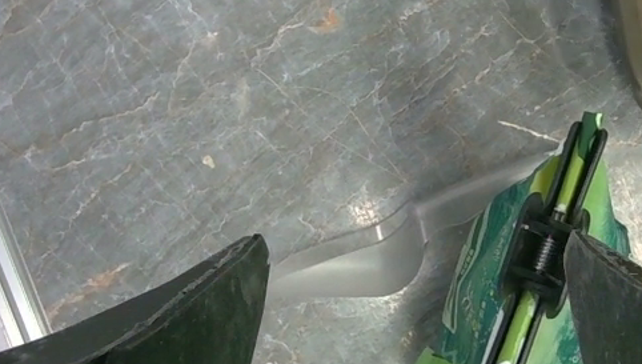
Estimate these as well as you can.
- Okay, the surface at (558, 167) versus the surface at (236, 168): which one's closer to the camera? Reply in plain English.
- The surface at (558, 167), it seems.
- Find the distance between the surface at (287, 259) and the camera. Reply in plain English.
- I'd say 41.1 cm.
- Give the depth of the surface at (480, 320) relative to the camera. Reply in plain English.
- That's 26.4 cm.
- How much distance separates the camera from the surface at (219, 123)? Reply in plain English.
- Approximately 41.4 cm.
